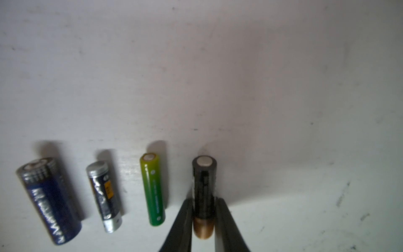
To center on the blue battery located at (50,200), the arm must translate left.
